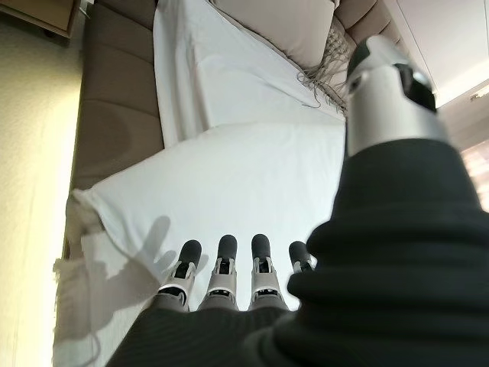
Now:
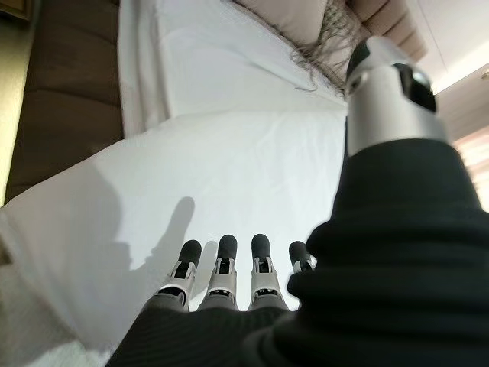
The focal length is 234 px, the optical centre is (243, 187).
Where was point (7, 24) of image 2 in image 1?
[50, 40]
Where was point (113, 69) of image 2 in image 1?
[151, 86]
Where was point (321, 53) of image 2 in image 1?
[323, 75]
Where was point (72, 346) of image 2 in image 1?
hidden
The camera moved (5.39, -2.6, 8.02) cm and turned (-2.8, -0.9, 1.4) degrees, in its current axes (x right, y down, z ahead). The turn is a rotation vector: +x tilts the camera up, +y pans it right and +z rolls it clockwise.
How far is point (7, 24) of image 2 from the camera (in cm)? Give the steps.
Match in image 1: (50, 40)
Lens distortion: too large to triangulate
Depth by eye ≈ 62.4 cm
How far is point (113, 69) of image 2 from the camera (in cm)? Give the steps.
Match in image 1: (151, 86)
Lens distortion: small
Without the rotation = (151, 86) rotated by (2.8, 0.9, -1.4) degrees = (151, 75)
Shift in x = 151 − 113 = 38 px
Pixels from centre = 151 − 243 = -92 px
Depth = (focal length × move right − pixels from centre × move ahead) / shift = (234 × 5.39 − (-92) × 8.02) / 38 = (1261.26 − (-737.84)) / 38 = 1999.1 / 38 = 52.6 cm
